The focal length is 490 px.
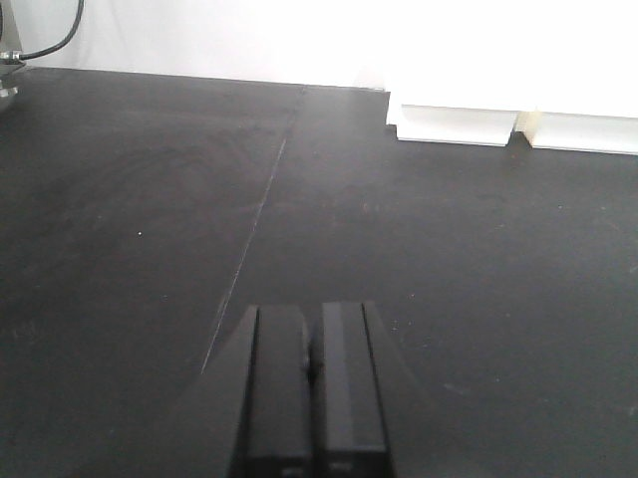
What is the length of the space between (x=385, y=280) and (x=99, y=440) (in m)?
0.214

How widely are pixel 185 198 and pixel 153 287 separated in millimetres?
127

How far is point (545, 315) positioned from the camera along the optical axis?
1.144 feet

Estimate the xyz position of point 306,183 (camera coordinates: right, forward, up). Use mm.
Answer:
(-2, 499, 33)

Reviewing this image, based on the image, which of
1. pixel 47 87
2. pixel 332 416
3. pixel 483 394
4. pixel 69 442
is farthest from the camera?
pixel 47 87

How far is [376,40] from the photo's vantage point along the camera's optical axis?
2.449 ft

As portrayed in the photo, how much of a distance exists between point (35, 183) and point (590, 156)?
0.600m

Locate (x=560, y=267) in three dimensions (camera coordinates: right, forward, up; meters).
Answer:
(0.201, 0.397, -0.041)

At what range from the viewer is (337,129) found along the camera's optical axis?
623mm

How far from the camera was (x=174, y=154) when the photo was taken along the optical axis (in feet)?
1.798

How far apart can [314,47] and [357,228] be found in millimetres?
428

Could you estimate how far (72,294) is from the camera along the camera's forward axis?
0.350 metres

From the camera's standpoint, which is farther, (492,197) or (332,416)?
(492,197)

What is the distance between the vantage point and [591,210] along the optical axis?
474 millimetres

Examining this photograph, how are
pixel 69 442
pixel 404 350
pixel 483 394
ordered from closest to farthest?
pixel 69 442
pixel 483 394
pixel 404 350

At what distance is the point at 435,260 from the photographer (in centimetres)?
39.7

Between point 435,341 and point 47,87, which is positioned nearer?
point 435,341

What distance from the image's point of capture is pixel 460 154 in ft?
1.875

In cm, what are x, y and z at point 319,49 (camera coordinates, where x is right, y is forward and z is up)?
(1.6, 76.2, 25.7)

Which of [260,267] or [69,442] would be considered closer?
[69,442]

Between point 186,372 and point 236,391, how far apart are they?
233 mm

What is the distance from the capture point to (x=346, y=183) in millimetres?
502

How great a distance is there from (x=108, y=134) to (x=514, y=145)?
19.11 inches
